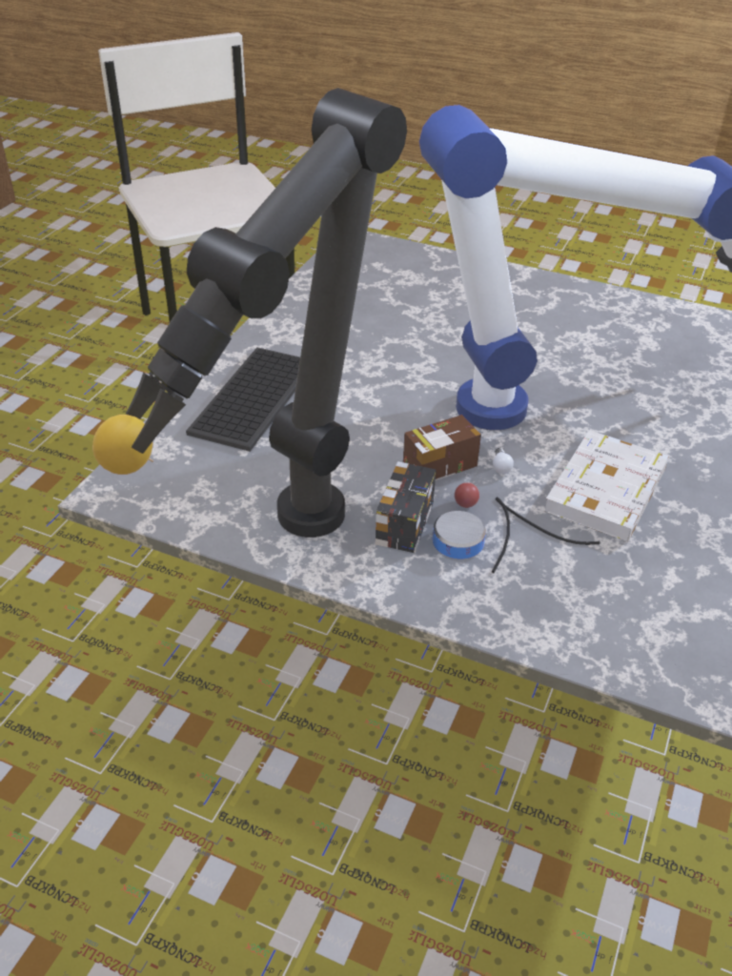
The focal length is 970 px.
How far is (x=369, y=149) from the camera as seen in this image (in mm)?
1247

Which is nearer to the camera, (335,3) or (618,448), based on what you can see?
(618,448)

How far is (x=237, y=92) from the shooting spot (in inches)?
116.38

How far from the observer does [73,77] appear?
4.598 m

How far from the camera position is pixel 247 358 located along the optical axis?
1957 mm

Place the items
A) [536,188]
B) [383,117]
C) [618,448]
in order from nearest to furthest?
[383,117] < [536,188] < [618,448]

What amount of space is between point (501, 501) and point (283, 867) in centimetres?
80.5

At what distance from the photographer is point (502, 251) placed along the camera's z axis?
1.609 metres

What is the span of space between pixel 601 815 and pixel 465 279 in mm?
1074

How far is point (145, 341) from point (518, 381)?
173.7cm

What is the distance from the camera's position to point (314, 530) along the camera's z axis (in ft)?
5.173

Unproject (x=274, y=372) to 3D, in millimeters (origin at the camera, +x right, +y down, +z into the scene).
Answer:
(-182, -229, 1918)

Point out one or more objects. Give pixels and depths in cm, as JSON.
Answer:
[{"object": "box", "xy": [405, 507], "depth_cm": 153.7}]

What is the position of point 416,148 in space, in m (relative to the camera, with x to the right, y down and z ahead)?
(0.222, -1.482, 4.239)

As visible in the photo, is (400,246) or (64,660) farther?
(400,246)

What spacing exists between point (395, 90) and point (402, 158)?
0.294 metres

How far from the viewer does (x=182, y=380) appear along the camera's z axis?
3.822 ft

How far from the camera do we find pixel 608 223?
3.862 m
